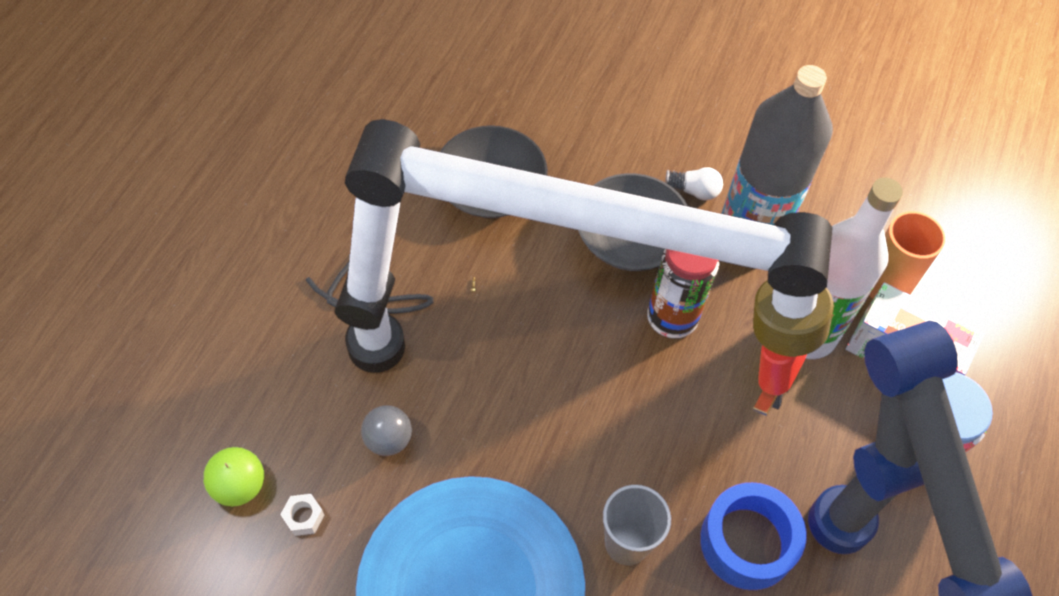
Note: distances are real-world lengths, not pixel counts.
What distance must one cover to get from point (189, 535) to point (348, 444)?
19.7 cm

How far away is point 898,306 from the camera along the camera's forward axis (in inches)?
47.85

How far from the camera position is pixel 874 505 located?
1036mm

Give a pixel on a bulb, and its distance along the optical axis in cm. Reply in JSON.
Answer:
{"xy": [697, 182], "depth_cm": 134.4}

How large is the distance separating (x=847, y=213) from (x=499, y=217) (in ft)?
1.531

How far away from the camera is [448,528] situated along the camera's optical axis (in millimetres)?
1136

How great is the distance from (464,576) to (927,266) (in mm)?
654

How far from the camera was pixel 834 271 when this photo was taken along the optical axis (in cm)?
110.0

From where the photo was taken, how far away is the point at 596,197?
90.1cm

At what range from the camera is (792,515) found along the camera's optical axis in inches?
43.70

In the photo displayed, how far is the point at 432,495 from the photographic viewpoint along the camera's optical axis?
114.2 cm

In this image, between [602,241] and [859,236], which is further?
[602,241]

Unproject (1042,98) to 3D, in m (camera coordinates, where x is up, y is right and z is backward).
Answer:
(0.288, 0.739, -1.479)

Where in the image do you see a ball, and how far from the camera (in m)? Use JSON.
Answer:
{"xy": [385, 430], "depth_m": 1.138}

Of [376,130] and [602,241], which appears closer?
[376,130]

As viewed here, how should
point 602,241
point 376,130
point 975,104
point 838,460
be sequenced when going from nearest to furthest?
point 376,130 < point 838,460 < point 602,241 < point 975,104

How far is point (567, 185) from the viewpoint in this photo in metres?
0.904

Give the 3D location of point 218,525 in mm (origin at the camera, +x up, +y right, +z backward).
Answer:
(-251, -345, -1135)

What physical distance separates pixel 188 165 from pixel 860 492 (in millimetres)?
941
